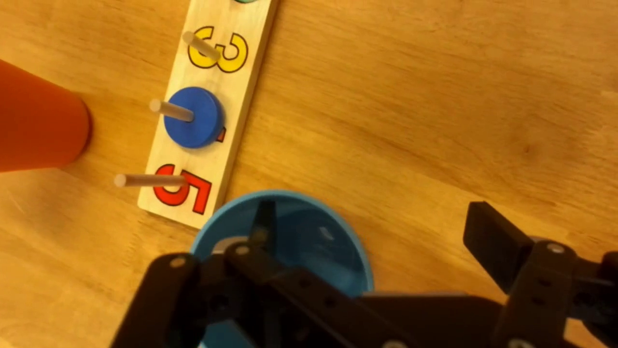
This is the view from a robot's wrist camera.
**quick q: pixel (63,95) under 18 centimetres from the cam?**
no

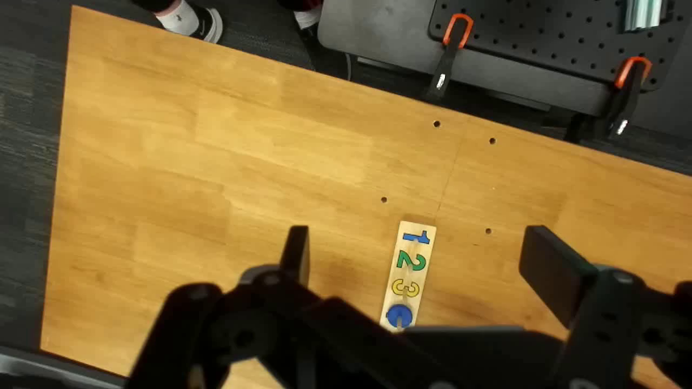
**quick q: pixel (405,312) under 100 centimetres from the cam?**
yes

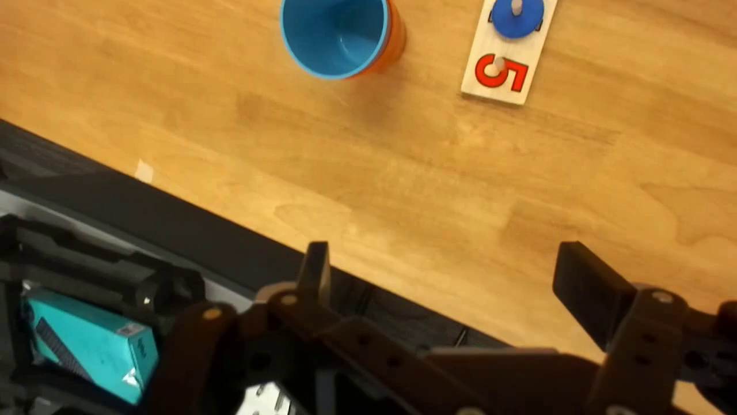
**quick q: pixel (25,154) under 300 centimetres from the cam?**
yes

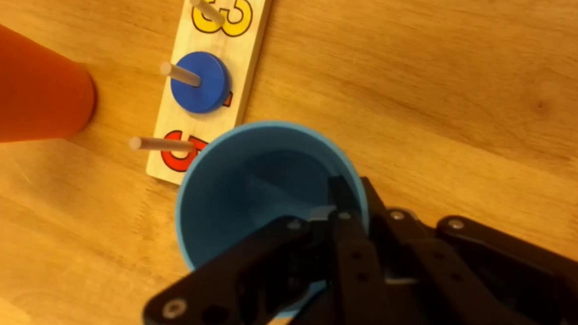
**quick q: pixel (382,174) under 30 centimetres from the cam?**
yes

